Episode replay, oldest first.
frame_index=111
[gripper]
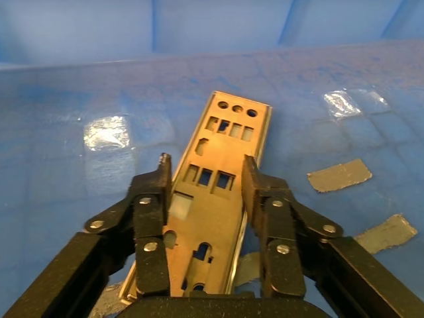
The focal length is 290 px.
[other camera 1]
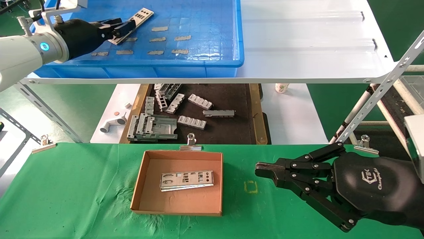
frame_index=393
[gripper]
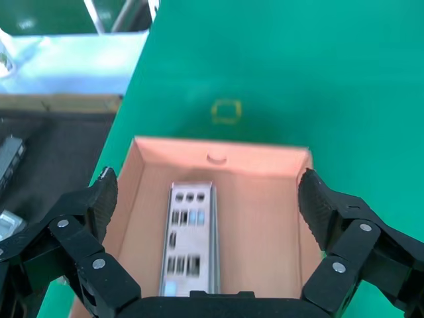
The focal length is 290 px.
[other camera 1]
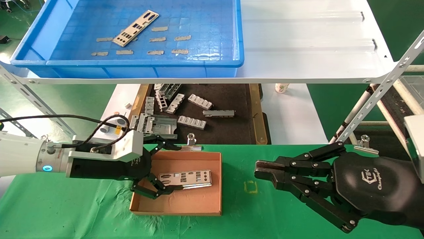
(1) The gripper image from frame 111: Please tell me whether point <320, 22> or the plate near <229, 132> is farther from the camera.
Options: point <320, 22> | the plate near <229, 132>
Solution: point <320, 22>
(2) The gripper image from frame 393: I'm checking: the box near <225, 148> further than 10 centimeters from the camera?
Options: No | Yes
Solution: Yes
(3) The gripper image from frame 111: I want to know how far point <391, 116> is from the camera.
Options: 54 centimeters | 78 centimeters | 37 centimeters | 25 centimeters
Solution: 25 centimeters
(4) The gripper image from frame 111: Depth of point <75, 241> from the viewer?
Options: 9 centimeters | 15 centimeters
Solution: 9 centimeters
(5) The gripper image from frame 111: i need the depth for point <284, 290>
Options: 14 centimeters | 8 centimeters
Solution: 8 centimeters
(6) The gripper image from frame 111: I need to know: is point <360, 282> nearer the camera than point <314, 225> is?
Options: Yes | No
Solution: Yes
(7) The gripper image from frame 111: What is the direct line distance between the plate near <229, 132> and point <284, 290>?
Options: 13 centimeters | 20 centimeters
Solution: 13 centimeters
